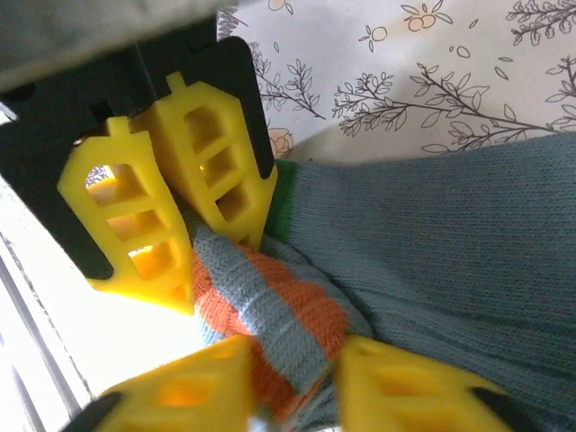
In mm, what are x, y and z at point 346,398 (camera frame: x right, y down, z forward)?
(12, 39, 76)

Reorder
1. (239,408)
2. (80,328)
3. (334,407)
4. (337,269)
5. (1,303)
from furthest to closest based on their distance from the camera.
1. (1,303)
2. (80,328)
3. (337,269)
4. (334,407)
5. (239,408)

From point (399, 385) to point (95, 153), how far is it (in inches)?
3.06

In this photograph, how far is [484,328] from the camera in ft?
0.301

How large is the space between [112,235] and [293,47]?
0.108 m

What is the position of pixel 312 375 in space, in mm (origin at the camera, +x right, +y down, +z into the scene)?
(5, 35, 78)

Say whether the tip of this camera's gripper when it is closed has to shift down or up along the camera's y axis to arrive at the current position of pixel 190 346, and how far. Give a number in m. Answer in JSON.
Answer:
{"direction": "down", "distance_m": 0.020}

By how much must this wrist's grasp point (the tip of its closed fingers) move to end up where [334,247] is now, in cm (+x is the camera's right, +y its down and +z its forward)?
(1.3, -2.5, 2.1)

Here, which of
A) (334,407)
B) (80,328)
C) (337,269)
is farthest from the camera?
(80,328)

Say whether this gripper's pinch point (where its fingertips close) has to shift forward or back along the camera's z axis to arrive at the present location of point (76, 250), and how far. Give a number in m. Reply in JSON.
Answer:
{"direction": "back", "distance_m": 0.019}

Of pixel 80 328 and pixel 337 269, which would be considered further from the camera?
pixel 80 328

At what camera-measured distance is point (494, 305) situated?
0.092m

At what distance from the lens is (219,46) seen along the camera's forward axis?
0.257 feet

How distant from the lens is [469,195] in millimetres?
102

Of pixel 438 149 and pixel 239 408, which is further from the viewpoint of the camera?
pixel 438 149

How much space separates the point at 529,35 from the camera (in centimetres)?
10.6

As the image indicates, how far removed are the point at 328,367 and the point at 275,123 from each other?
98 millimetres

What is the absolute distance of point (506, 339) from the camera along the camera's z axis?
8.9 cm

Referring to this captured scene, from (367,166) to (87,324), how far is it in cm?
16.4

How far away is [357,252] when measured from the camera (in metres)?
0.111

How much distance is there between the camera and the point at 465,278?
0.317 feet

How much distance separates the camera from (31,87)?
6.1cm

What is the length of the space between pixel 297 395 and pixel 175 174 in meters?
0.059

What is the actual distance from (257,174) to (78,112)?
0.155ft

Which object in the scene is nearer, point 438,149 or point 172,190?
point 172,190

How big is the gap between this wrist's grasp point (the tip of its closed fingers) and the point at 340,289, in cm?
2.6

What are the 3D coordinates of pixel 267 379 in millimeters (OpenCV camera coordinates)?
(-5, 37, 80)
